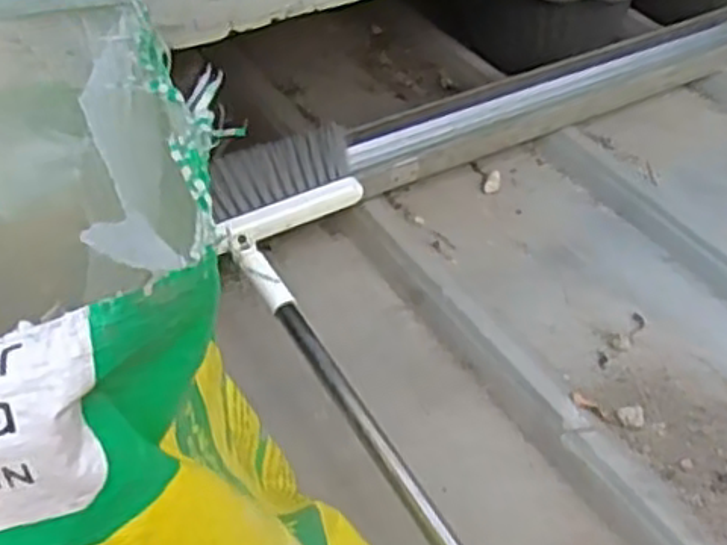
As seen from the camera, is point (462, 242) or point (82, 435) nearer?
point (82, 435)

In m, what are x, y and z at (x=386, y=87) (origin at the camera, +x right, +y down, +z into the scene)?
(0.030, -0.234, 1.159)

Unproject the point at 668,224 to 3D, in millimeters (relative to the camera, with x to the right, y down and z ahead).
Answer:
(329, -52, 993)

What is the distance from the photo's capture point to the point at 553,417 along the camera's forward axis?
2.611 feet

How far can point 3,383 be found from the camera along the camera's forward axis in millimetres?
244

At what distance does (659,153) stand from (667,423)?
38.0 cm

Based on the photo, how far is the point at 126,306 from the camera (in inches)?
9.79

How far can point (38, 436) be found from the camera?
245 mm

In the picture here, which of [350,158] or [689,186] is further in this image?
[689,186]

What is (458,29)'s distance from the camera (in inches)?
47.93

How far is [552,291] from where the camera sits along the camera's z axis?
0.93m

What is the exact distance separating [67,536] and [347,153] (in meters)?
0.68

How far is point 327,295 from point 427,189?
0.18 m

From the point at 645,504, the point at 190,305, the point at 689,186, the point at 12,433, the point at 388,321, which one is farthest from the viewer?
the point at 689,186

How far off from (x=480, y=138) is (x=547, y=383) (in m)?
0.29

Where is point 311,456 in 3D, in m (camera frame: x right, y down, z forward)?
(-0.042, 0.150, 0.789)

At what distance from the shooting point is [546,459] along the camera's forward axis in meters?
0.79

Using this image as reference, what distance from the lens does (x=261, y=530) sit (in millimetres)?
359

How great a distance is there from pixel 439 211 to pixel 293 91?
0.875 ft

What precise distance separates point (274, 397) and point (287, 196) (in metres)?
0.19

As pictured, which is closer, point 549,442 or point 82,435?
point 82,435

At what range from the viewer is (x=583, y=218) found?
3.269ft

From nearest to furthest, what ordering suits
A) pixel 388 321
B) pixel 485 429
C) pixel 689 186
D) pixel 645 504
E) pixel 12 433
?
1. pixel 12 433
2. pixel 645 504
3. pixel 485 429
4. pixel 388 321
5. pixel 689 186
